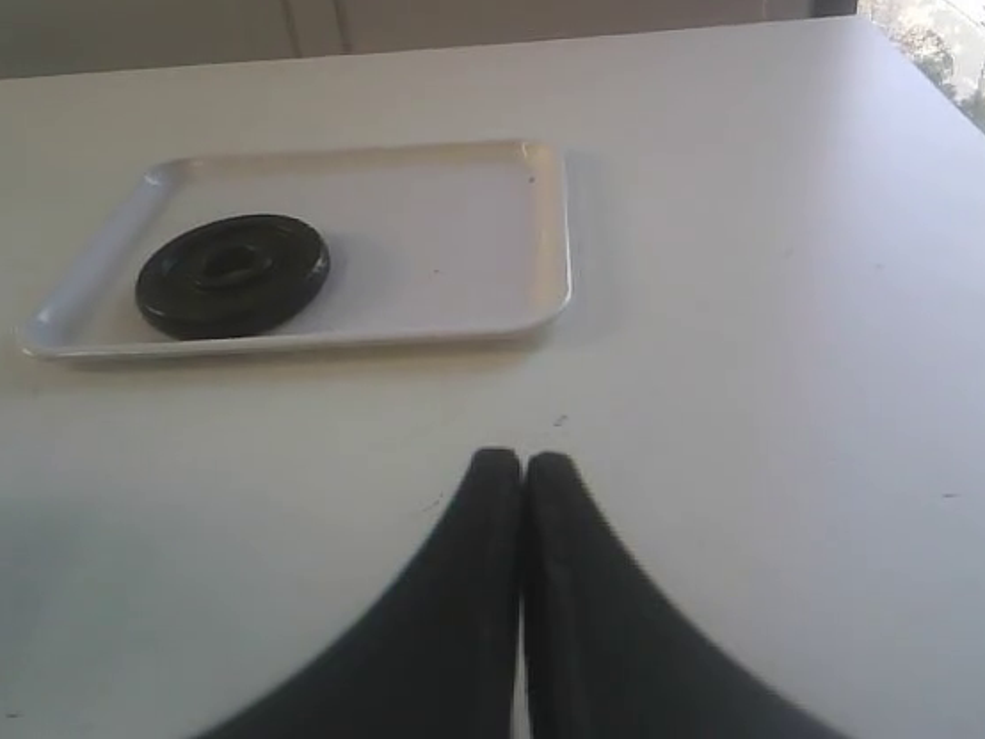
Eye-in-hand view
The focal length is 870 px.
What's the left-right separation from the fingertips to the tray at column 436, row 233?
Probably 4.2 cm to the left.
what depth is the tray at
The depth is 47.4 cm.
